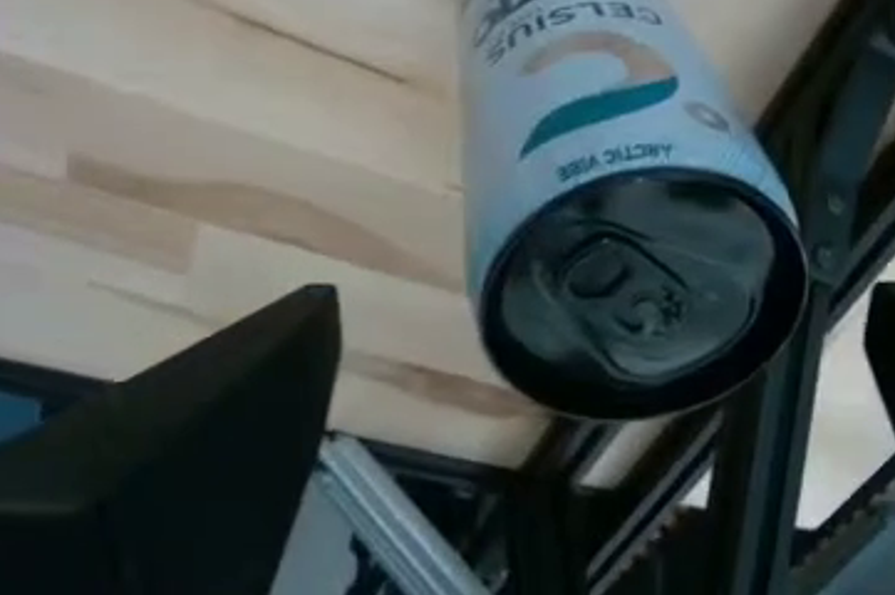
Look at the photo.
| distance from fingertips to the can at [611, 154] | 2.6 centimeters |
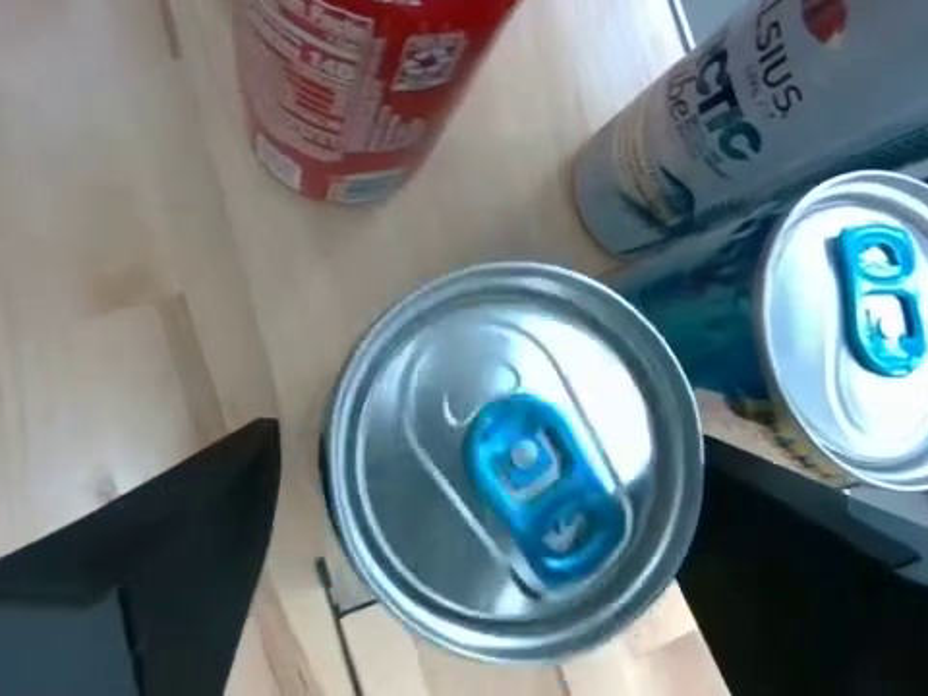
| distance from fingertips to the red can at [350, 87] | 8.5 centimeters |
